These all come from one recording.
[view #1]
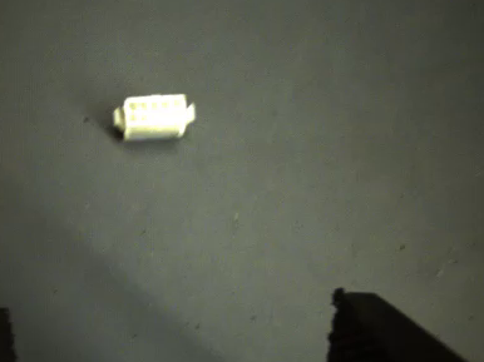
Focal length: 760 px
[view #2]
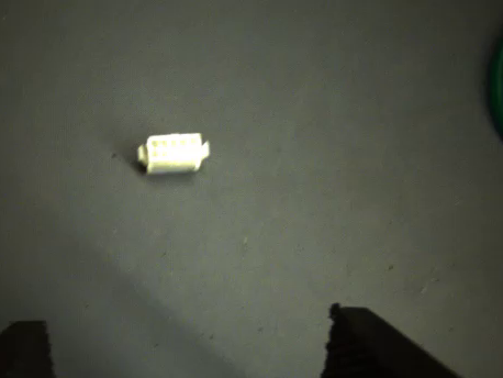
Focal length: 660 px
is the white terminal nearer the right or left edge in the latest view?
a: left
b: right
a
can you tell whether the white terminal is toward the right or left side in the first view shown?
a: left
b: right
a
